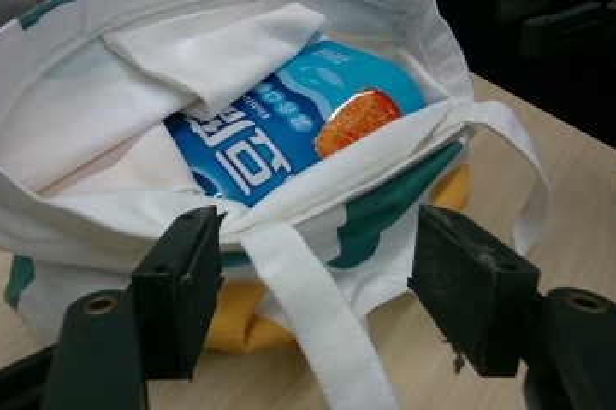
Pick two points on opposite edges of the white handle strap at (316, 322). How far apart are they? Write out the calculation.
Physical size ≈ 2.2 cm
Edge pixels: (294, 336), (347, 304)
Apparent size = √((347 - 294)² + (336 - 304)²) = 62 px
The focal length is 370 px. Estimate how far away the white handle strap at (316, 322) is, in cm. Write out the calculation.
Depth = focal length · physical size / apparent size = 370 · 2.2 / 62 = 13.1 cm
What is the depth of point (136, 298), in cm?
7.0
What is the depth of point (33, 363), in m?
0.062
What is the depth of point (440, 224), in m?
0.091
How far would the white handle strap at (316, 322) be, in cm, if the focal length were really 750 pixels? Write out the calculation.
Depth = focal length · physical size / apparent size = 750 · 2.2 / 62 = 26.6 cm
